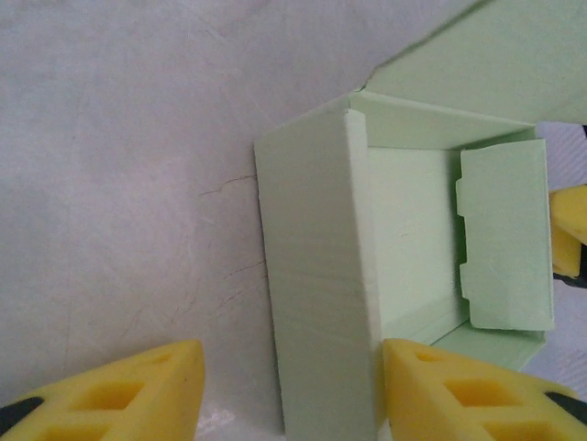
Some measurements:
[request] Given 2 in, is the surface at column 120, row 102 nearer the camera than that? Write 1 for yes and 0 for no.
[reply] 0
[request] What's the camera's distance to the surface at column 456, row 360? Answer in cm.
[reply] 7.6
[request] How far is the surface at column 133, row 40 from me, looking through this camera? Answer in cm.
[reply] 9.1
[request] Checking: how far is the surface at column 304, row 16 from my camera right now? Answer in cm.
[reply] 13.0
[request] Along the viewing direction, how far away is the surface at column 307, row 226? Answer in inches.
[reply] 3.8
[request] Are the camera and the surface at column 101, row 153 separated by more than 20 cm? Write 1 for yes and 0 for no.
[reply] 0
